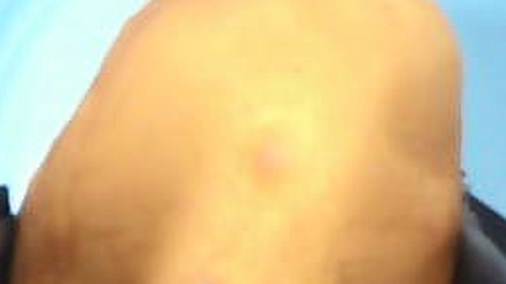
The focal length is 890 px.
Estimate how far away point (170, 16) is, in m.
0.114
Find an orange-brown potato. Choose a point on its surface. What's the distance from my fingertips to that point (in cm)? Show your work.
Where the fingertips would meet: at (225, 210), depth ≈ 13.4 cm
Orange-brown potato: at (235, 257), depth ≈ 9.4 cm
Forward = object depth - fingertip depth = 9.4 - 13.4 = -4.0 cm
Right of the fingertips ≈ 0.1 cm
Down from the fingertips ≈ -0.3 cm
Straight-line distance = sqrt(forward^2 + right^2 + down^2) = sqrt((-4.0)^2 + 0.1^2 + (-0.3)^2) = 4.0 cm
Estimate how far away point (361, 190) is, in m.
0.100
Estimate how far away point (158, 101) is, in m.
0.105
